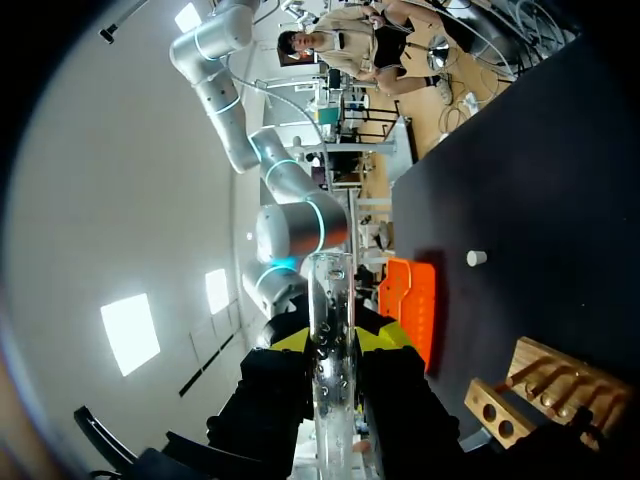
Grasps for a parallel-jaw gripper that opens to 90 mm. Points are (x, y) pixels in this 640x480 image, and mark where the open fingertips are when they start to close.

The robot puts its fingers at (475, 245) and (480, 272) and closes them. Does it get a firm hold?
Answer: Yes

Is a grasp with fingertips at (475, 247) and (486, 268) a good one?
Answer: Yes

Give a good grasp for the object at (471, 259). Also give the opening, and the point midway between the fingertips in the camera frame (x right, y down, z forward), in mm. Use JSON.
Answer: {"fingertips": [[479, 243], [482, 272]], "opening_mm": 42, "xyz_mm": [218, 11, 252]}

